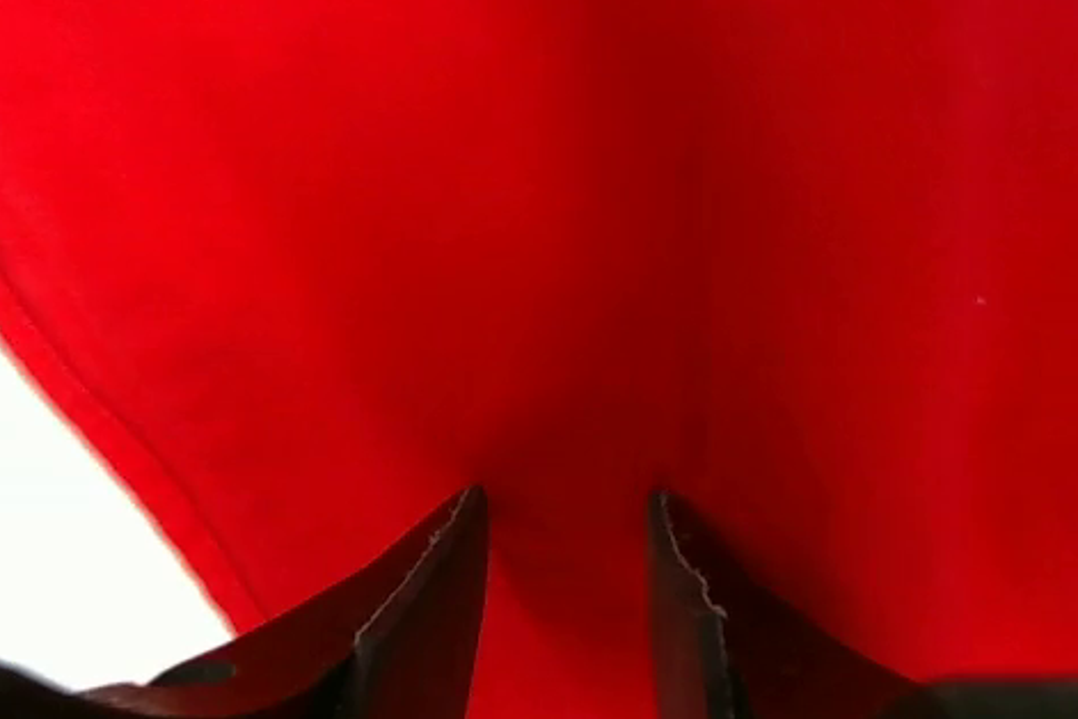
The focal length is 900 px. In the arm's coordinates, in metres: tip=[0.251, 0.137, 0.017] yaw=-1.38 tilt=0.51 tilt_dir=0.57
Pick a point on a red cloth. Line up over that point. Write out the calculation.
Red cloth: at (900, 198)
Where the gripper would land: (564, 516)
Offset right in the picture ≈ 0.045 m
Offset up in the picture ≈ 0.055 m
Picture right, in the arm's axes = (cos(yaw), sin(yaw)) = (cos(-1.38), sin(-1.38)) = (0.190, -0.982)
Picture up, in the arm's axes = (-sin(yaw), cos(yaw)) = (0.982, 0.190)
Move = offset right × picture right + offset up × picture up = 0.045 × (0.190, -0.982) + 0.055 × (0.982, 0.190) = (0.063, -0.034) m
Target = tip + move = (0.251, 0.137) + (0.063, -0.034) = (0.314, 0.103) m
Length of the move = √(0.063² + (-0.034)²) = 0.072 m
Lined up already (within 0.02 m)? 0.072 ≥ 0.02, so no
